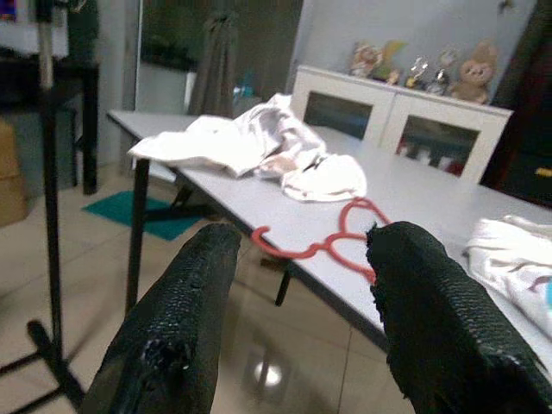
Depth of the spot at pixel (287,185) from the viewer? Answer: around 52.8 centimeters
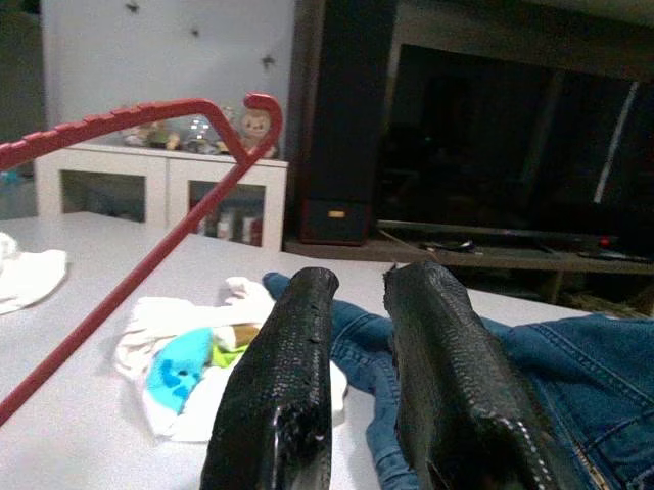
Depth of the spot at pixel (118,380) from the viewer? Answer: around 38.4 centimeters
